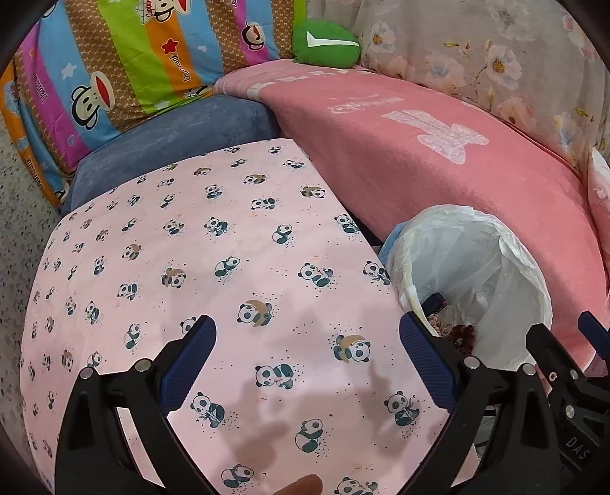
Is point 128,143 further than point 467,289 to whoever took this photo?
Yes

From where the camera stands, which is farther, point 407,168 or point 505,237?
point 407,168

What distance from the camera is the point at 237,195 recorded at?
345mm

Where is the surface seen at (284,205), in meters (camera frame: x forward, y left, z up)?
(0.328, 0.029, 0.059)

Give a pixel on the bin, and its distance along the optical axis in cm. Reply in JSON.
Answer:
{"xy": [507, 244], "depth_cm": 26.1}

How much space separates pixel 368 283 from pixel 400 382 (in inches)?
4.40

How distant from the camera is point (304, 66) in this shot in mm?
855

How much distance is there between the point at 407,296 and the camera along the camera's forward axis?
0.221 meters

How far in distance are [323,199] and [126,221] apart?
33.7 centimetres

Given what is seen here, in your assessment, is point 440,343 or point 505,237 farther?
point 505,237

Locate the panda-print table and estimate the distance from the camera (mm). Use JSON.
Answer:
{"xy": [228, 267], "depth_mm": 264}

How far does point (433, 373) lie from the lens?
73 mm

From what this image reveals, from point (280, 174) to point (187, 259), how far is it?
20.6 cm

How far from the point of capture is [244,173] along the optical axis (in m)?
0.382

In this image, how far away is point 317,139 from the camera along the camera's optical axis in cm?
55.2

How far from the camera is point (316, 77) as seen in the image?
27.56 inches

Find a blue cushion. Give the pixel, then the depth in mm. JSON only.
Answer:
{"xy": [171, 141], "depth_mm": 552}

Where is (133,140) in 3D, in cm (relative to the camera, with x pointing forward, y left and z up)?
(59.2, 60.3, 37.5)

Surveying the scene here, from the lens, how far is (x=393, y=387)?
17.7cm

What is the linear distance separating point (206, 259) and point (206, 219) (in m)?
0.074
